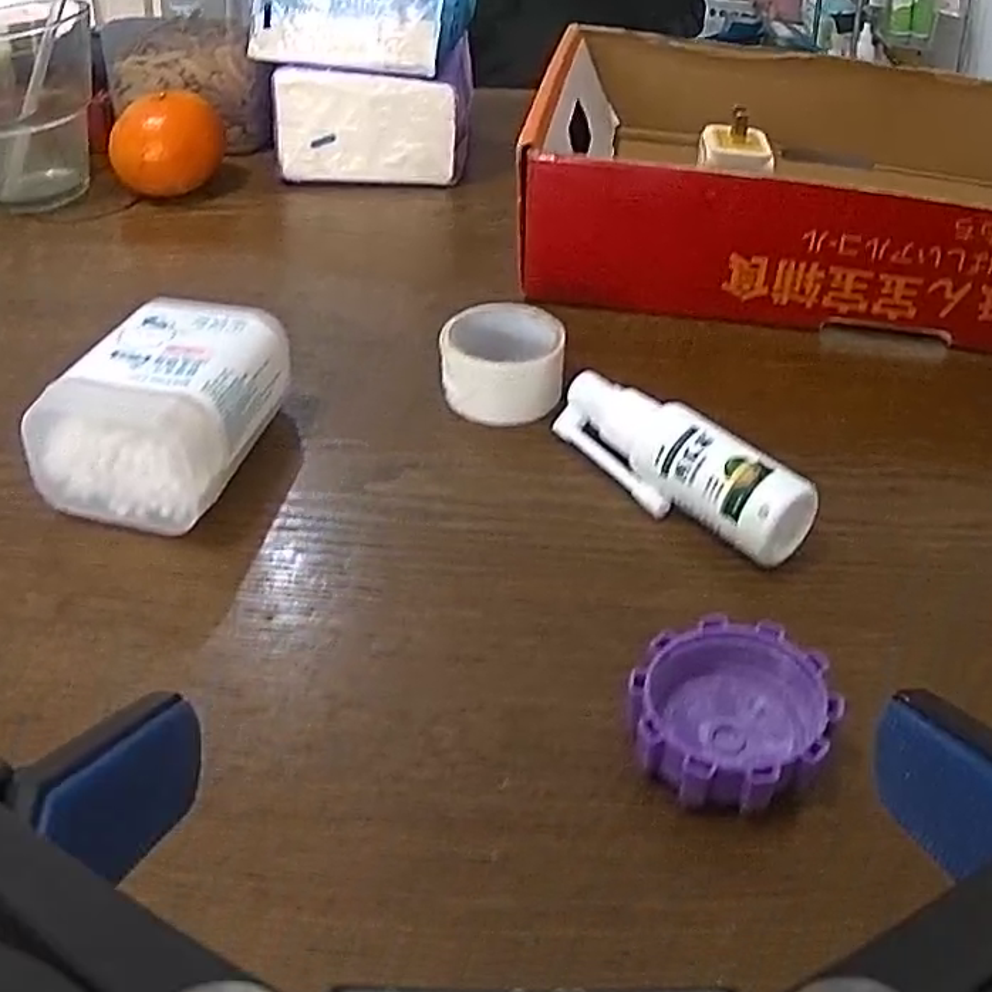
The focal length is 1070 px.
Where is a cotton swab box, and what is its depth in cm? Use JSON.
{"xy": [157, 412], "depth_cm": 30.9}
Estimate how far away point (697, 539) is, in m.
0.33
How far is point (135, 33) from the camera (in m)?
0.55
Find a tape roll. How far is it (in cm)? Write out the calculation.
Position in the image: (499, 363)
Edges: (439, 365), (564, 365)
Size in the image = 564 - 439 = 125 px
Actual size ~ 4.4 cm
Depth = focal length * actual size / size in the image = 1070 * 4.4 / 125 = 37.7 cm
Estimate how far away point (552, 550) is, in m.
0.33
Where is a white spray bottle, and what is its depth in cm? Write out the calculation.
Position in the image: (695, 466)
Edges: (659, 518), (708, 420)
Size in the image = sqrt((708 - 659)**2 + (518 - 420)**2) = 110 px
Actual size ~ 3.5 cm
Depth = focal length * actual size / size in the image = 1070 * 3.5 / 110 = 34.0 cm
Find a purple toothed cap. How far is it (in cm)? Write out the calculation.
Position in the image: (729, 716)
Edges: (625, 707), (839, 724)
Size in the image = sqrt((839 - 625)**2 + (724 - 707)**2) = 215 px
Actual size ~ 5.3 cm
Depth = focal length * actual size / size in the image = 1070 * 5.3 / 215 = 26.4 cm
